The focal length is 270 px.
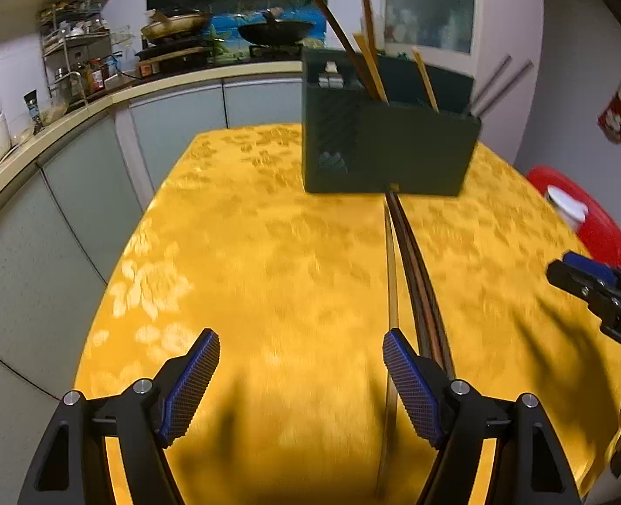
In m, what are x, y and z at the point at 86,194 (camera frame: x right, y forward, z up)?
(-0.699, 0.609, 0.195)

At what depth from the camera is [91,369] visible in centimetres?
14.0

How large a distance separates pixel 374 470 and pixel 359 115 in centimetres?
29.0

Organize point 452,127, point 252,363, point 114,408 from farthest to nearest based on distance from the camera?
point 452,127 → point 252,363 → point 114,408

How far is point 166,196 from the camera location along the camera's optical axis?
0.31m

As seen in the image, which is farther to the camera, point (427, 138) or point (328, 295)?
point (427, 138)

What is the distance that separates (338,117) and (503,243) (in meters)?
0.24

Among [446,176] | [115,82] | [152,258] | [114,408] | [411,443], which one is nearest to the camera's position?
[114,408]

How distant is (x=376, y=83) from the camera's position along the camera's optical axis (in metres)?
0.21

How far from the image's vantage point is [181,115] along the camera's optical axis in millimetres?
801

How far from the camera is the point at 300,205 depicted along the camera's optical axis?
0.29m

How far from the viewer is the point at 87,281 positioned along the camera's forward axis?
23.82 inches

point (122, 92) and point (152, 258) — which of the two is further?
point (122, 92)

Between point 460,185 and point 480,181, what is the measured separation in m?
0.11

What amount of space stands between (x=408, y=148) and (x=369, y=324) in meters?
0.20

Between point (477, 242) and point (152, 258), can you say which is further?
point (477, 242)

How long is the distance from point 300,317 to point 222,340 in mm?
58

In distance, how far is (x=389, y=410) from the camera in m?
0.14

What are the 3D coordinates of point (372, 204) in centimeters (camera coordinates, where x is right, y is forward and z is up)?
(7.1, 29.7, 5.4)

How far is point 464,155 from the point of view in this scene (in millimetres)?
274

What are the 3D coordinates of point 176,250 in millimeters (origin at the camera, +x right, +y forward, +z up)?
(-128, 236, 3)

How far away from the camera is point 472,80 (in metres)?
0.24

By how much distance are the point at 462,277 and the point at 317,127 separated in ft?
0.66
